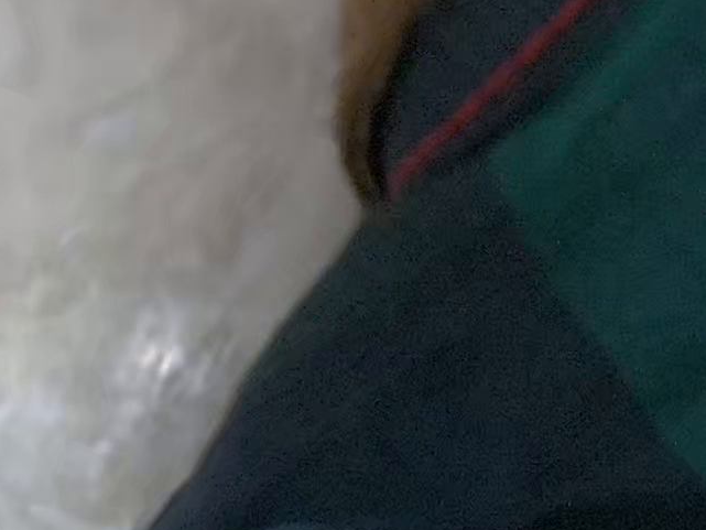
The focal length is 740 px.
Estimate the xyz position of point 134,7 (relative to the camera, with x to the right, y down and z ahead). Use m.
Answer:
(-0.020, -0.023, 0.073)

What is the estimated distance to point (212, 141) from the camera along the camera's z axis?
0.077 m

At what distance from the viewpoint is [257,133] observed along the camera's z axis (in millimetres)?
76

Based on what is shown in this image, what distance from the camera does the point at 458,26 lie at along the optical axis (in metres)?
0.067

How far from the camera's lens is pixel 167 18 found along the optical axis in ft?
0.240

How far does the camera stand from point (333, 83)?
7.2 cm

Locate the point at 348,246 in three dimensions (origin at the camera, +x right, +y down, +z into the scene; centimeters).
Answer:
(0.0, -0.2, 7.6)

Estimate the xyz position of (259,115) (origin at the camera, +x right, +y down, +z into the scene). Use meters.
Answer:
(-0.009, -0.014, 0.075)

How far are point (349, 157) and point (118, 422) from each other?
4.1 centimetres

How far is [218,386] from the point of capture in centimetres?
8.7

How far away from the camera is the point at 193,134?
0.252ft

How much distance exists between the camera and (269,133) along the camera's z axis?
0.075 metres

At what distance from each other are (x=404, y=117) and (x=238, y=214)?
0.020 metres

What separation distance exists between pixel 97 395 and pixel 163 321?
1.3 cm

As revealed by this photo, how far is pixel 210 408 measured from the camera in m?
0.088
